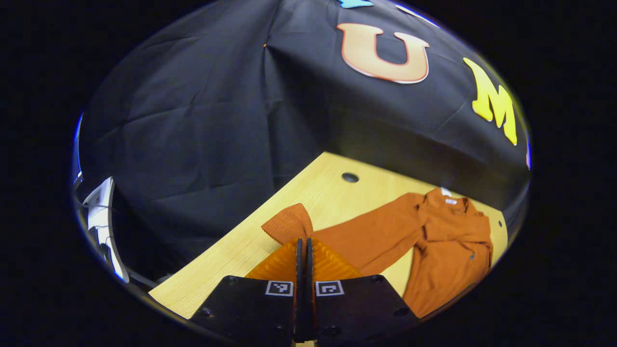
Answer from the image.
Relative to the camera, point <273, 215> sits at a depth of 29 cm.
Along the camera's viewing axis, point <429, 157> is 37 cm out.
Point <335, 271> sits 8 cm from the camera.
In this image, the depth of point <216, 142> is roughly 46 cm.
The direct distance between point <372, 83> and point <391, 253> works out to 46 cm.
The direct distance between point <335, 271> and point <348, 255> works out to 16 cm.
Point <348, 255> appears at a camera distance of 21 cm.
